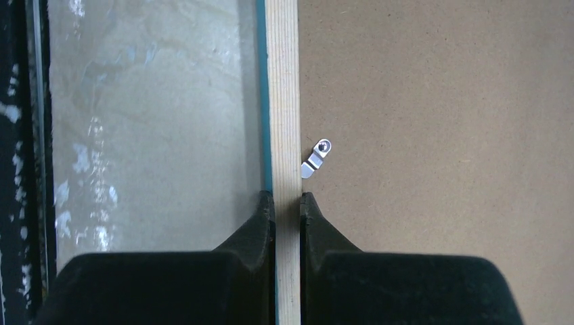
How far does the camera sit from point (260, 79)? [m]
0.144 meters

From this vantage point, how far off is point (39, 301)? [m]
0.135 meters

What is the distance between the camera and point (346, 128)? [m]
0.162 meters

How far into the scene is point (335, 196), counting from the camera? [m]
0.167 meters

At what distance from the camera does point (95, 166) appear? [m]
0.133 meters

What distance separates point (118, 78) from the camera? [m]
0.129 meters

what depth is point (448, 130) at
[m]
0.180 meters

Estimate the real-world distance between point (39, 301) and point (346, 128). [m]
0.172 meters

